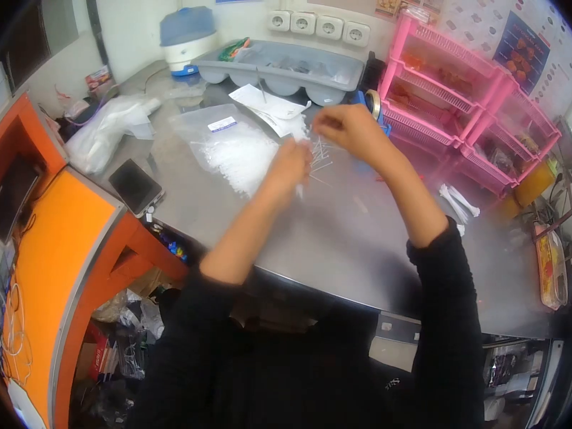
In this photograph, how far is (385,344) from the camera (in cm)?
99.6

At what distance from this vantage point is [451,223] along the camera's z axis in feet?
0.78

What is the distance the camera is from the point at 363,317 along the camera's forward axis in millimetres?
658

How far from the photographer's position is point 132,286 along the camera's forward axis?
2.216ft

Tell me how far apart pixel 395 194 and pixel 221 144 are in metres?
0.35

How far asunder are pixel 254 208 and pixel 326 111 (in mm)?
163

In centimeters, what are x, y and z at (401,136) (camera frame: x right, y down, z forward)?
(34.8, -23.8, 56.5)

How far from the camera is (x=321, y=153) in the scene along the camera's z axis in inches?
17.56

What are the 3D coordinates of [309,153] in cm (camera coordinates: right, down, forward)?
(3.4, -9.2, 31.9)

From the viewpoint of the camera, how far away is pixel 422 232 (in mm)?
243

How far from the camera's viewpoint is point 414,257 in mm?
277

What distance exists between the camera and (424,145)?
558 millimetres

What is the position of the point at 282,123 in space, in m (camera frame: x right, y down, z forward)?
(-0.008, -0.206, 0.466)

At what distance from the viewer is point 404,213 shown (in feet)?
0.85

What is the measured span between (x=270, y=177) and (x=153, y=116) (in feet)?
1.62
